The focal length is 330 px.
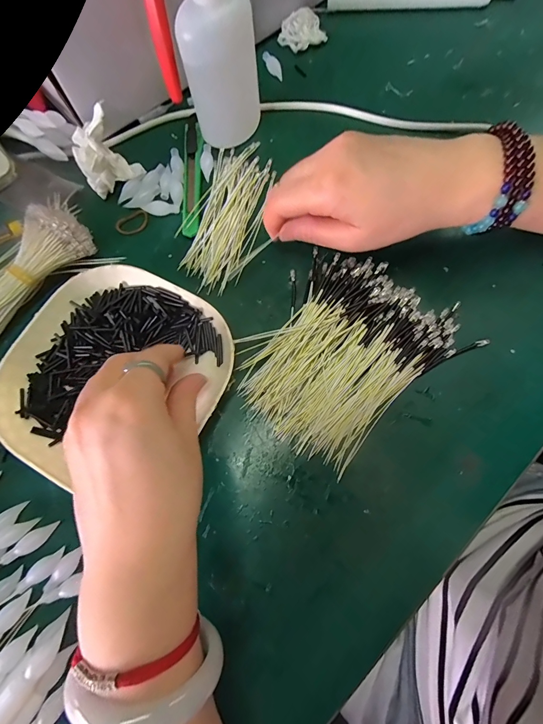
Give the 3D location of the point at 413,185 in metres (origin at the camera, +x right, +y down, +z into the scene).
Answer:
(0.081, -0.101, 0.190)

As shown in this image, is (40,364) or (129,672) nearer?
(129,672)

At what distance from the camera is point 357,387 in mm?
225

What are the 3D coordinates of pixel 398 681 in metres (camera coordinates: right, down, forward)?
(0.115, 0.291, 0.304)

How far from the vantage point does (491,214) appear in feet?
0.64

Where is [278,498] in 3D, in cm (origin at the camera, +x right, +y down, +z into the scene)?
(0.4, 8.6, 20.9)

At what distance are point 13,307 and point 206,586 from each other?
0.23 meters

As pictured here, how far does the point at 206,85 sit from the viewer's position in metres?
0.24

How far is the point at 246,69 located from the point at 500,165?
0.626ft

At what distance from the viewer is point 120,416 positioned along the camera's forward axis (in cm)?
14.7

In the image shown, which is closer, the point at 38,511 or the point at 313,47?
the point at 38,511

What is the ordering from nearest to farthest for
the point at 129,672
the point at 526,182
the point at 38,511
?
the point at 129,672
the point at 526,182
the point at 38,511

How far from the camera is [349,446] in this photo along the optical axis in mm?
211

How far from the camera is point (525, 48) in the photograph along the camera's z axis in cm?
30.2

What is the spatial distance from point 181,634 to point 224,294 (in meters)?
0.20

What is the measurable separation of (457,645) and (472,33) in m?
0.54

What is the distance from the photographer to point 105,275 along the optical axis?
0.24 metres

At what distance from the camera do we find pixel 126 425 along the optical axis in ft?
0.48

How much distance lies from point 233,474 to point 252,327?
10.1cm

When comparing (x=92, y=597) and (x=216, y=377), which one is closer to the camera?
(x=92, y=597)

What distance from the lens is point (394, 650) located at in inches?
12.15

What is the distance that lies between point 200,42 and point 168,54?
3.1 centimetres

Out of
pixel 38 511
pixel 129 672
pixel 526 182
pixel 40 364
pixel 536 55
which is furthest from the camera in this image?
pixel 536 55
